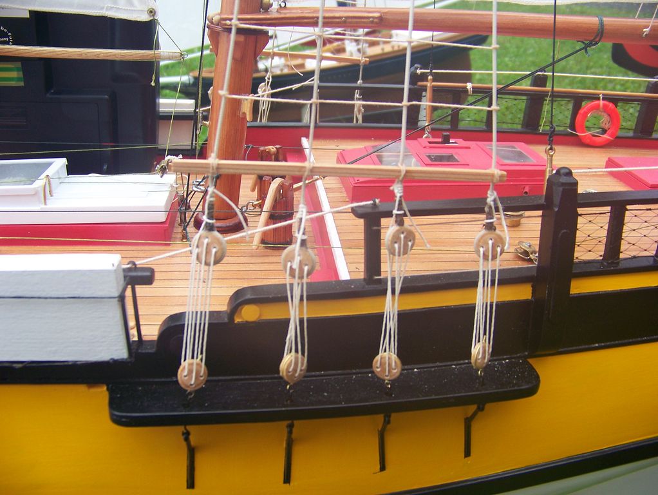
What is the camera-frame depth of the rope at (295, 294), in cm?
38.2
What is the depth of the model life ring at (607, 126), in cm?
66.4
